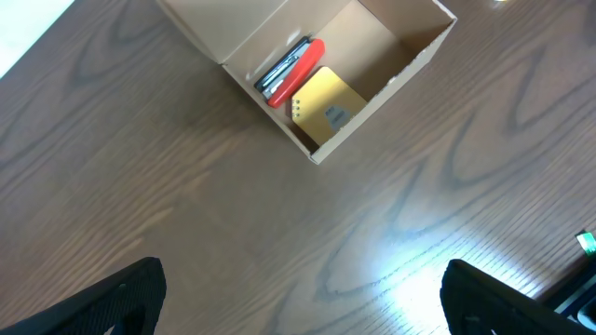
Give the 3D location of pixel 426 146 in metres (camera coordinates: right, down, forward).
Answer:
(0.155, -0.026, 0.372)

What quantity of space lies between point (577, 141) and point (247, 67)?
15.49 inches

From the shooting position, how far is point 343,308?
1.226ft

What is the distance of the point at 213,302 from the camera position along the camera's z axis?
398 millimetres

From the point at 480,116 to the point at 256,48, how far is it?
0.279 metres

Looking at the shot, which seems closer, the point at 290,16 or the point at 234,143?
the point at 290,16

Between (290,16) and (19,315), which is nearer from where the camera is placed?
(290,16)

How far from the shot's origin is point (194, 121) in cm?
41.9

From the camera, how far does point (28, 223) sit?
17.59 inches

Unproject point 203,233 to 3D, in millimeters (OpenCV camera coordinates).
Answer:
(-130, 88, 407)

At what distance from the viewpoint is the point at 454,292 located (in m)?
0.088

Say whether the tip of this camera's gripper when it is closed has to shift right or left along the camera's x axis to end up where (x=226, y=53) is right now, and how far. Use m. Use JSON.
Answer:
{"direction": "left", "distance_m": 0.075}

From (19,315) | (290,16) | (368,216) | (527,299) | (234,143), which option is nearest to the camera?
(527,299)

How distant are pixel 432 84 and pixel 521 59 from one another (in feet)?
0.351

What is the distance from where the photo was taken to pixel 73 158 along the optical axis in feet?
1.454

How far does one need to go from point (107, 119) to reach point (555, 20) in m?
0.604

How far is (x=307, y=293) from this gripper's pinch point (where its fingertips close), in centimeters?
31.3

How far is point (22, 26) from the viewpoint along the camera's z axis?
1.482 feet

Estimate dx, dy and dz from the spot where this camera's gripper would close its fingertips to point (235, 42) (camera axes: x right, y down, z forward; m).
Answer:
(-0.066, -0.163, 0.215)

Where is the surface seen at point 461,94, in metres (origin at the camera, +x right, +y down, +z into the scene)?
(0.199, -0.090, 0.370)

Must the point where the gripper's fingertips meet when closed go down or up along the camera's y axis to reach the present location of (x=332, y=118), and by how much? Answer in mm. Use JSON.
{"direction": "up", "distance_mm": 95}

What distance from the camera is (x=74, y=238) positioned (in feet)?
1.423

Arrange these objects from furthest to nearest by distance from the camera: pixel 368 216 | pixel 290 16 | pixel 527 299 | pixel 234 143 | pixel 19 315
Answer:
pixel 19 315, pixel 234 143, pixel 368 216, pixel 290 16, pixel 527 299

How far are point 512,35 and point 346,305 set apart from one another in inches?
15.32

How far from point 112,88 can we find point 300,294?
39.6 centimetres

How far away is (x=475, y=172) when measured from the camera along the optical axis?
1.187ft

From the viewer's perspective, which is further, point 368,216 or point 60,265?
point 60,265
